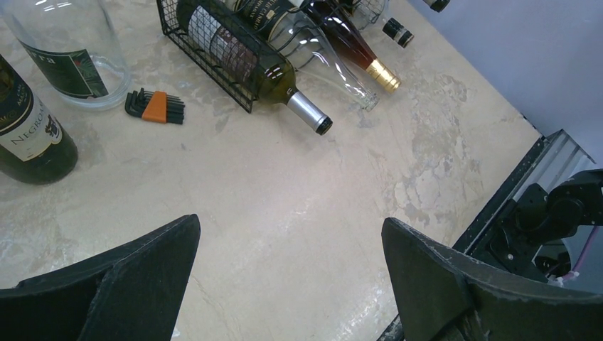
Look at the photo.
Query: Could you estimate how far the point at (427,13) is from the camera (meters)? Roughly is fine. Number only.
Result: 0.75
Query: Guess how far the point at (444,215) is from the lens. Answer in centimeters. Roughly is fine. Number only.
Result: 51
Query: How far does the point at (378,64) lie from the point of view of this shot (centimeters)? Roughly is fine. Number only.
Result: 54
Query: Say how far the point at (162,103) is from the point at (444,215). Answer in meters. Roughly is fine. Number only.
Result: 0.48
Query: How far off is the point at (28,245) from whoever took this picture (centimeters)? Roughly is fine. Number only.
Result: 34
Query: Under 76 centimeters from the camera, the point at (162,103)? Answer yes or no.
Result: Yes
